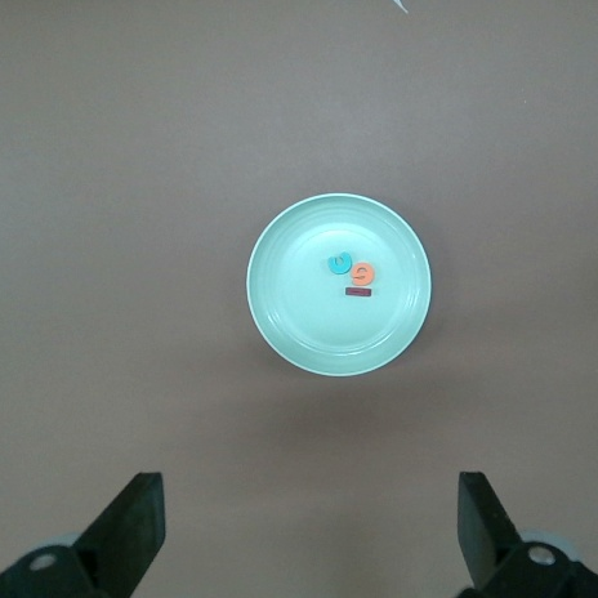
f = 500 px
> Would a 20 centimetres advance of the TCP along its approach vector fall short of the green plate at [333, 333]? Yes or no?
Yes
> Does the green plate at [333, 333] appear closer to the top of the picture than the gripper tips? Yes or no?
Yes
